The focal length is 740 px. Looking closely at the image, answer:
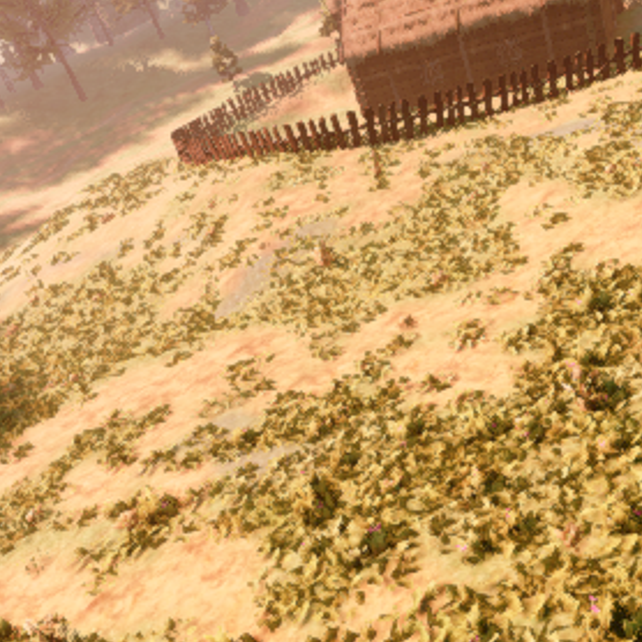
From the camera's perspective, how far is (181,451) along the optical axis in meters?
15.5

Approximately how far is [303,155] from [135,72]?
45124mm

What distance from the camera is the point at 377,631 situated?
8.66 metres

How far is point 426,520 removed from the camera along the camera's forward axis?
10.0 meters

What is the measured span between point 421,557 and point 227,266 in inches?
593

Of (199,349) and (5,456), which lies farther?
(199,349)

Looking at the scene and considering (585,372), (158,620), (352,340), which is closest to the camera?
(158,620)

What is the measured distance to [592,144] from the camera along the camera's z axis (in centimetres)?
2171

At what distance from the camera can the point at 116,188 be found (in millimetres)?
34062

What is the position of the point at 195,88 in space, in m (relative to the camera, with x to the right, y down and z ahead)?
(-9.33, -17.37, 58.18)

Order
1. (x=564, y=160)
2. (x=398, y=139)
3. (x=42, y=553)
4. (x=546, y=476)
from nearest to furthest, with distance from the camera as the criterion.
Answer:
(x=546, y=476), (x=42, y=553), (x=564, y=160), (x=398, y=139)

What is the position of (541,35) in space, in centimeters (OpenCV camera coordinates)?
(1026, -1302, 3446)

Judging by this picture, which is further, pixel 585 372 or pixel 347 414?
pixel 347 414

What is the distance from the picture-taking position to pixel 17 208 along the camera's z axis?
4535 cm

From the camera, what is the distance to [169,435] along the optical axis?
1651cm

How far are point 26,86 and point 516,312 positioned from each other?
223 ft

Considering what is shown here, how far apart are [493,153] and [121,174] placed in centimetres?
2097

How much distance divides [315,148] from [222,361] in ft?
39.2

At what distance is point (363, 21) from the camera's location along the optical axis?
37.8 m

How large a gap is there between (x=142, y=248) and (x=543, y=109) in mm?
14992

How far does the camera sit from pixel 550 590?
784 cm

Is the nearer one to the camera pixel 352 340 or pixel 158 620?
pixel 158 620

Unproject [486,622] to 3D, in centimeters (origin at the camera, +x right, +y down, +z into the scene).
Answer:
(181, 330, 774)
